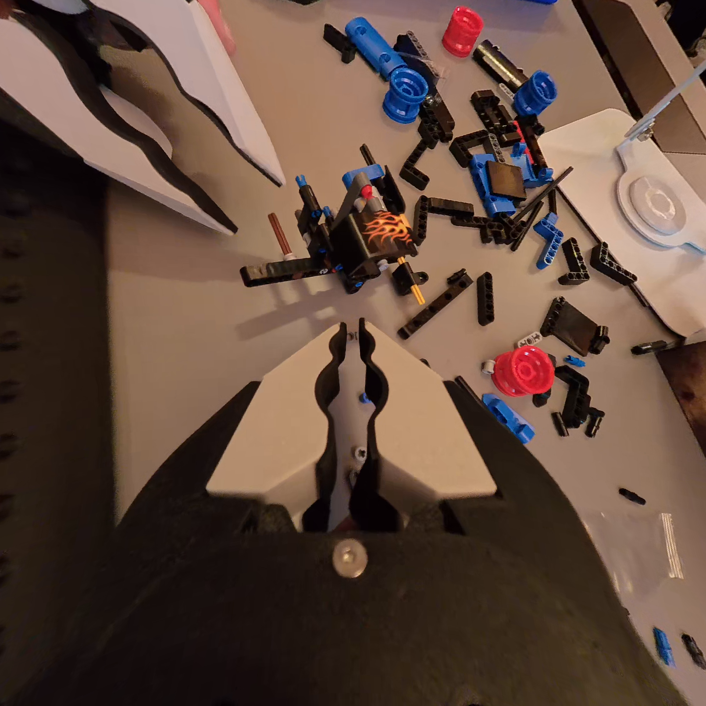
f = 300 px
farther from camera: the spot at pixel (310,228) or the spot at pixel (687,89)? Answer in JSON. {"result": "spot at pixel (687,89)"}
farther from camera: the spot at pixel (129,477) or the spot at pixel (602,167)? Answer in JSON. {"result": "spot at pixel (602,167)"}
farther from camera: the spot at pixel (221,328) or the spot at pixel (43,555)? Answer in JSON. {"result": "spot at pixel (221,328)"}
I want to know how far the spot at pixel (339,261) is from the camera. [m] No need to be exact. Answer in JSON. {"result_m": 0.15}
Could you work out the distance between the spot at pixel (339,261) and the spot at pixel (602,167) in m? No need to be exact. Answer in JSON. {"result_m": 0.31}
